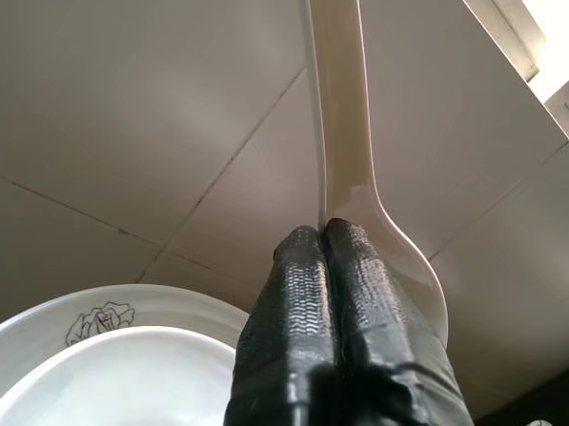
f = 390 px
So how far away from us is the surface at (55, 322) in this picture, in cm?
18.1cm.
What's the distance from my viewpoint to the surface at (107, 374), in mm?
176mm.
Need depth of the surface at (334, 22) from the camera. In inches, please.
3.9in.
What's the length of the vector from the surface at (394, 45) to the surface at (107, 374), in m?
0.235m.
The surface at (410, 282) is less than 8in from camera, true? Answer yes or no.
Yes.
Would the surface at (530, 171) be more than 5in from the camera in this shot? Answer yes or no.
Yes.
